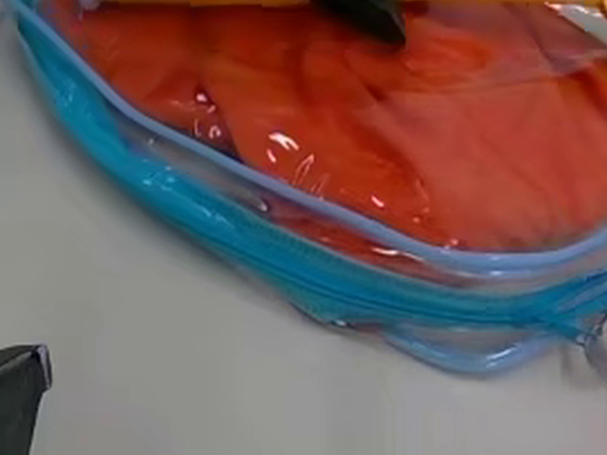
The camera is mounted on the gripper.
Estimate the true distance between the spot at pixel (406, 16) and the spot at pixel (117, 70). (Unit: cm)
I'd say 9.8 centimetres.

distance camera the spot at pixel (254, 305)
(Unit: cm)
Looks like 25.5 centimetres.

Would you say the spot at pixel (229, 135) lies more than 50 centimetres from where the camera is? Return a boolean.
False

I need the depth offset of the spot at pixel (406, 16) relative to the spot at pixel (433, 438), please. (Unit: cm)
Close to 7.6 centimetres.

